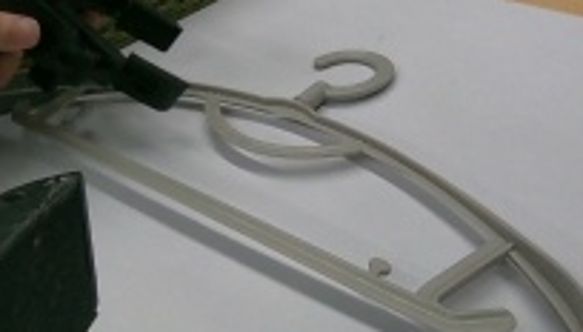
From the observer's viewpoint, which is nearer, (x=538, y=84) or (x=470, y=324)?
(x=470, y=324)

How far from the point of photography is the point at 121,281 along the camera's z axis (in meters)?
0.306

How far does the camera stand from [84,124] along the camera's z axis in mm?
423

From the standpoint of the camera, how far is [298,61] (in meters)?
0.446

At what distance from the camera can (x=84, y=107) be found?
441mm

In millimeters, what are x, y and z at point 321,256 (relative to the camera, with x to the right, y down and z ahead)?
(14, 41, 283)

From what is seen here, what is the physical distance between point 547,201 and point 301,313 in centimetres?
13.4

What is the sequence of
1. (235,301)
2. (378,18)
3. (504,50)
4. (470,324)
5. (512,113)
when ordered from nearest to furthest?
(470,324)
(235,301)
(512,113)
(504,50)
(378,18)

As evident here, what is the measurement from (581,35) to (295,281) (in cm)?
27.4

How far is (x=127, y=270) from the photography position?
0.311 metres

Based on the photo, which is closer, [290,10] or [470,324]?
[470,324]

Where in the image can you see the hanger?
[458,316]

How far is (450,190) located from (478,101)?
0.093 meters

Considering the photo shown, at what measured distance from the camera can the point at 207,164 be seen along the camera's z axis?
0.369m

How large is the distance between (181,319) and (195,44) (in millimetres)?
267

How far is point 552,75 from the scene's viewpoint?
0.385m

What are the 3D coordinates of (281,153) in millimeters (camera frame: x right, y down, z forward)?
(-5, -7, 353)

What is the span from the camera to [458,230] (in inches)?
11.71
